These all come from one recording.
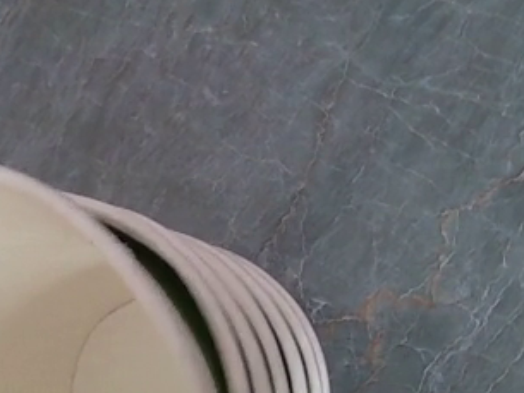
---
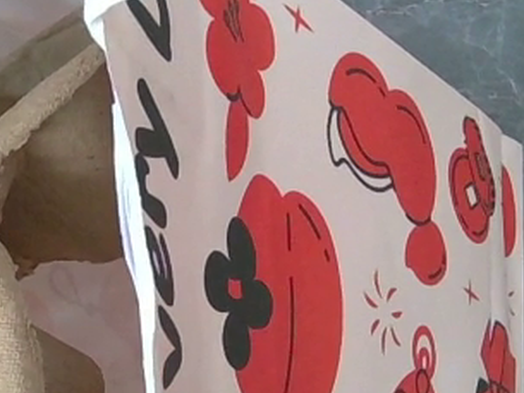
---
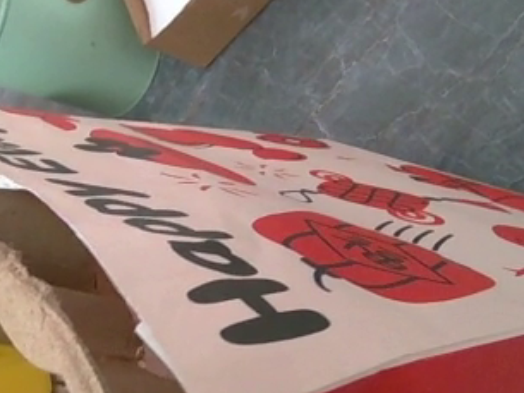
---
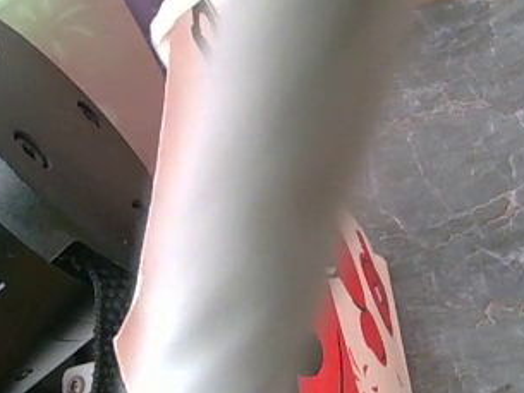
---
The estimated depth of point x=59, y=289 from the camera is 9.1 cm.
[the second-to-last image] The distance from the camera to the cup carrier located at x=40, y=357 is 11.8 cm.
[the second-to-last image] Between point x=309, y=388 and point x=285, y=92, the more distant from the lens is point x=285, y=92.
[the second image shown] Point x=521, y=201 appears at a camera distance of 34.2 cm.
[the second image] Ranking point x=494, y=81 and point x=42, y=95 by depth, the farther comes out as point x=494, y=81.
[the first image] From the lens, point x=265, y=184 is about 30.3 cm away.
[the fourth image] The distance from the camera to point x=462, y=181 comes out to 35.9 cm.
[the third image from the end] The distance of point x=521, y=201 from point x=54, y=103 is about 27.4 cm.
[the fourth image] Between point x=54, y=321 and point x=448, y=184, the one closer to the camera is point x=54, y=321.
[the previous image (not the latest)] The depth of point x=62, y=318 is 10.9 cm.
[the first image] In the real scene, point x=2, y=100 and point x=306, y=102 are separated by 15.8 cm, point to point.
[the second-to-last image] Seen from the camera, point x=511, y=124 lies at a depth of 35.0 cm.
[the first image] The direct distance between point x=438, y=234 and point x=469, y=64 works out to 7.1 cm.
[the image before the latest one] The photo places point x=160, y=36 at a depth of 46.3 cm.
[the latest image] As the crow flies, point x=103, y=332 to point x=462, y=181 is 29.1 cm.
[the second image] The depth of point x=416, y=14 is 40.2 cm.
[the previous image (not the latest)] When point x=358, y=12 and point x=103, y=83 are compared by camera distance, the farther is point x=103, y=83.
